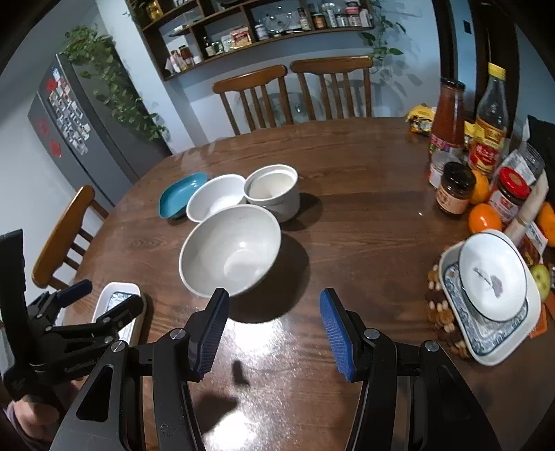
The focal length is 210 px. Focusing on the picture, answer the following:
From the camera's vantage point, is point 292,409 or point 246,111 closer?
point 292,409

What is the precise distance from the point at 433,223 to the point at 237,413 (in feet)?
1.208

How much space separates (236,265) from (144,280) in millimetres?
201

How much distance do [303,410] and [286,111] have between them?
4.074ft

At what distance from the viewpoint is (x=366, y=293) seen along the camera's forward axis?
0.235m

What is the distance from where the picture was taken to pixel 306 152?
1.477 feet

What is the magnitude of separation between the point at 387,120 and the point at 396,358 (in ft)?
2.002

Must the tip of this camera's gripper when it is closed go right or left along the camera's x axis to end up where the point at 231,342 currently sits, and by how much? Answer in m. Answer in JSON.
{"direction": "left", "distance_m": 0.056}

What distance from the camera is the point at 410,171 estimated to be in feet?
1.104

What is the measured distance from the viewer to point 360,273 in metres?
0.253

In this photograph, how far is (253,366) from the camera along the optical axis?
21.6 cm

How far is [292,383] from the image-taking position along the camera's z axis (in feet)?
0.636

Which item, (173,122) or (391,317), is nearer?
(391,317)

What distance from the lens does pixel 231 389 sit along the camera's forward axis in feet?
0.665

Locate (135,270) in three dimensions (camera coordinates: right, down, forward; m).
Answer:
(-0.290, 0.068, 0.371)

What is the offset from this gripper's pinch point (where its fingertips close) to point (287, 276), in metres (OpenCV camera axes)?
(0.014, 0.015, 0.151)

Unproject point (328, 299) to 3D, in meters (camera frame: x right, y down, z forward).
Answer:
(0.028, 0.032, 0.106)

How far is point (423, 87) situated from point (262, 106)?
1.074 meters

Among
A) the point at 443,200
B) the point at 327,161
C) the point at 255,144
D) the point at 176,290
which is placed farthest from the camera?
the point at 255,144

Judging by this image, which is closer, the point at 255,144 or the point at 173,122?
the point at 255,144

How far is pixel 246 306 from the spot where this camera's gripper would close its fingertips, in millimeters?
153

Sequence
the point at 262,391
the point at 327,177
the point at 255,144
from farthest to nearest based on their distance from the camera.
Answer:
the point at 255,144 > the point at 327,177 > the point at 262,391

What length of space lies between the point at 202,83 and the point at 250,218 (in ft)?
4.561

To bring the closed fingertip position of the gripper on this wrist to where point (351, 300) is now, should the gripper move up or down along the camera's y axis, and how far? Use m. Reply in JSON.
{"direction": "down", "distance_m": 0.039}

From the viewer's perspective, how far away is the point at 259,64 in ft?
3.260

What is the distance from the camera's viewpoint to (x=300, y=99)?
1.144 metres

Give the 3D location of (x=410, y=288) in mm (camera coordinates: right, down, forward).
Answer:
(166, 63, 219)
